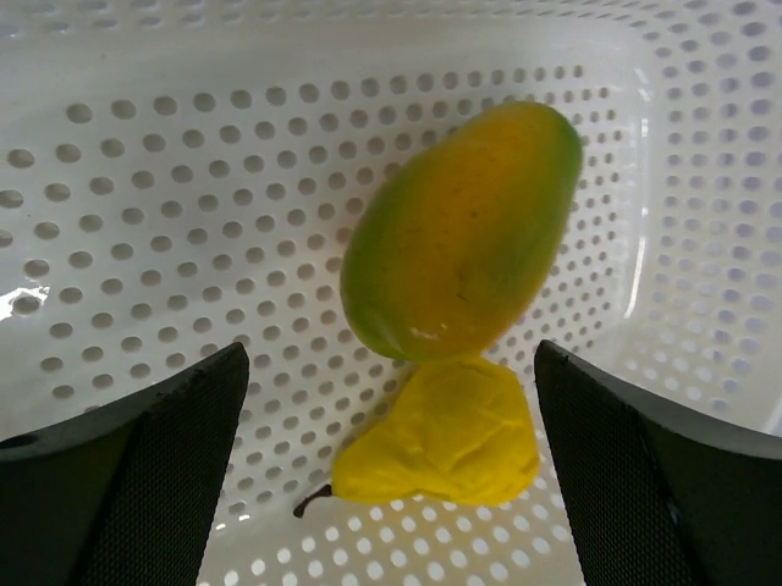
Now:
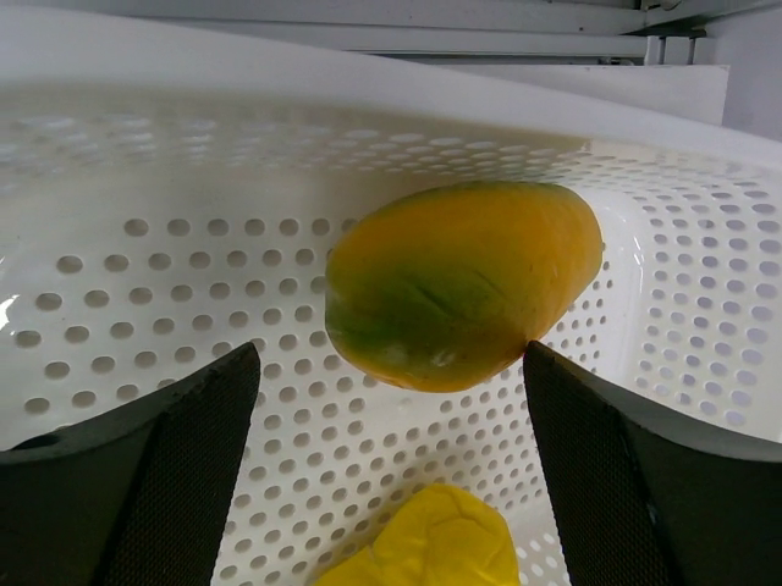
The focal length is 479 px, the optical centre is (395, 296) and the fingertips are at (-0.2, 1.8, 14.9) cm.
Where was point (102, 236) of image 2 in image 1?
[59, 130]
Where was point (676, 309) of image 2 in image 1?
[694, 163]
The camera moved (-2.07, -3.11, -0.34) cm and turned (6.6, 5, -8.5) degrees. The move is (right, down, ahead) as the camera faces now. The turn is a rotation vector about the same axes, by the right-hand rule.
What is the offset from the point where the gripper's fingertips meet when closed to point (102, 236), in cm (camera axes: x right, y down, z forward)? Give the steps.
Match in image 1: (59, 130)
Lens distortion: small
Corrected for the turn = (59, 130) rotated by (-6.6, -5, 8.5) degrees = (34, 130)
Shift in y = 130 − 236 = -106 px
Pixels from centre = 130 − 296 = -166 px
Depth = (focal length × move down − pixels from centre × move ahead) ÷ shift = (479 × (-3.11) − (-166) × (-0.34)) ÷ (-106) = (-1489.69 − 56.44) ÷ (-106) = -1546.13 ÷ (-106) = 14.6 cm
Right of the camera = (x − centre x) × depth ÷ focal length = (102 − 395) × 14.6 ÷ 479 = -8.9 cm
Down from the camera = (y − centre y) × depth ÷ focal length = (236 − 296) × 14.6 ÷ 479 = -1.8 cm
From the fingertips = (right, down, depth) − fingertips = (-8.9, -1.8, 14.6) − (-0.2, 1.8, 14.9) = (-8.7, -3.6, -0.3) cm
Is that point where the fingertips would close? no
